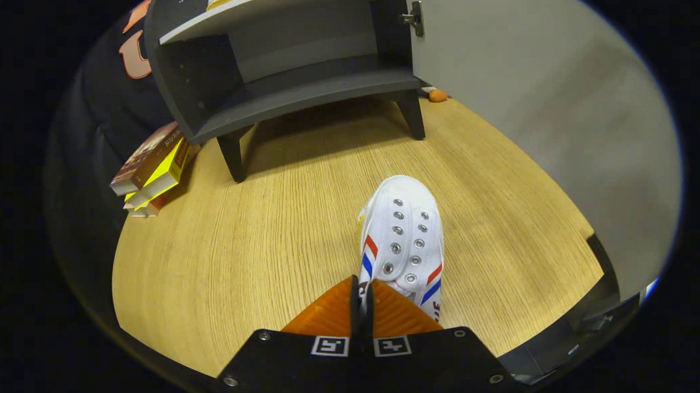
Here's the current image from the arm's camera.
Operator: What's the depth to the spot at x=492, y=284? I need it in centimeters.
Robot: Roughly 15.5 cm.
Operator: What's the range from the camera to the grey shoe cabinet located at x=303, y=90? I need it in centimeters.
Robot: Roughly 25.9 cm.
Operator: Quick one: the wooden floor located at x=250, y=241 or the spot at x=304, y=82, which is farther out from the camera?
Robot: The spot at x=304, y=82.
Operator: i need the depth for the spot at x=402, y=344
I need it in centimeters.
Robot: Roughly 6.4 cm.
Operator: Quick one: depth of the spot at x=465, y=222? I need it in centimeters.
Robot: Roughly 20.5 cm.
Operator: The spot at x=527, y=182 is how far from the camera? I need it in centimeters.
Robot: Roughly 22.0 cm.
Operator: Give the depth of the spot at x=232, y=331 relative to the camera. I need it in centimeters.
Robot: Roughly 15.8 cm.
